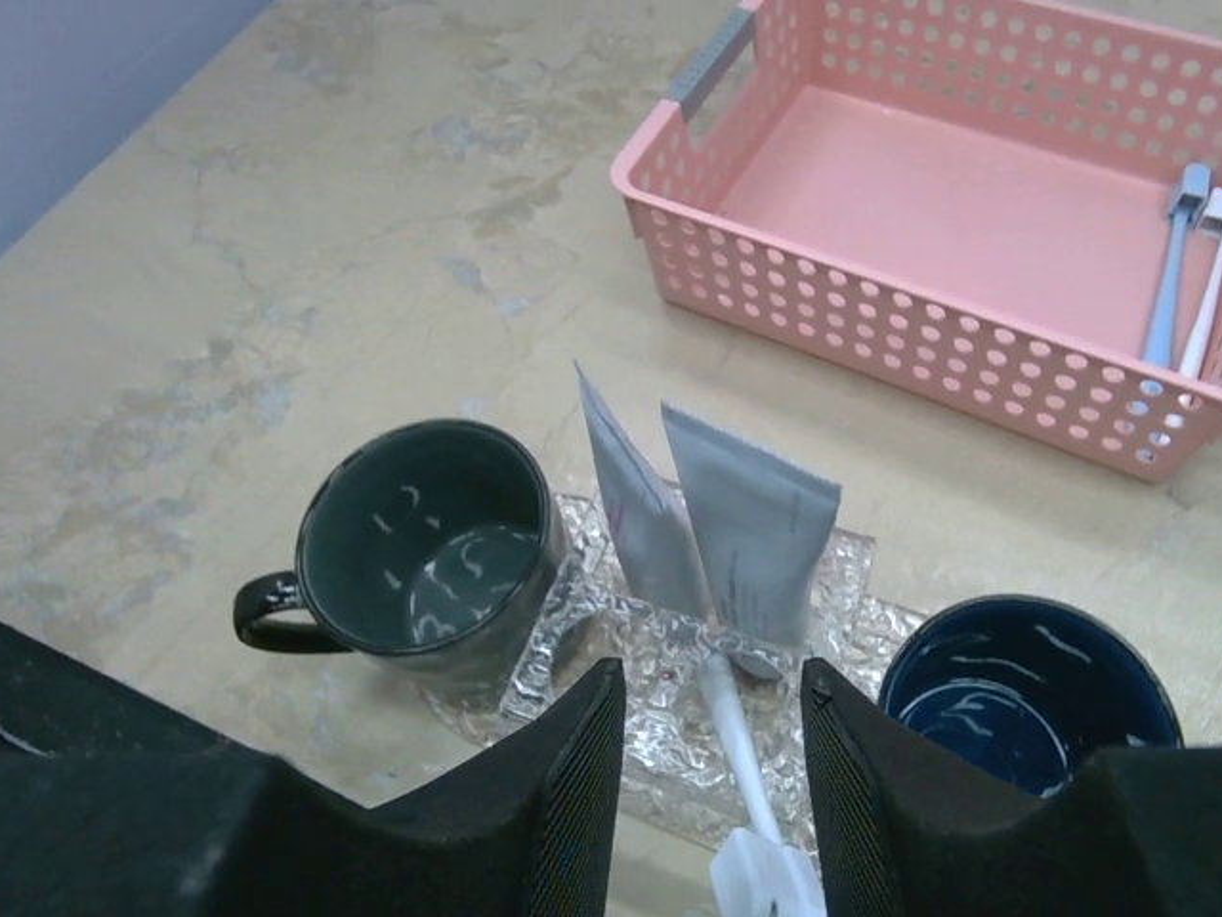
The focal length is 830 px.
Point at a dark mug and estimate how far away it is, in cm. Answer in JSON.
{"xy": [419, 545], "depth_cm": 35.5}
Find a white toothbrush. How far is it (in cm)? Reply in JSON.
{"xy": [728, 726], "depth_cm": 25.6}
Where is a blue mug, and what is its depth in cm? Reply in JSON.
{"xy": [1020, 688], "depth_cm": 30.4}
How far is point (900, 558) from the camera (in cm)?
36.9
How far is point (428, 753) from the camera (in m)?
0.34
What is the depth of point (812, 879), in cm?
18.5
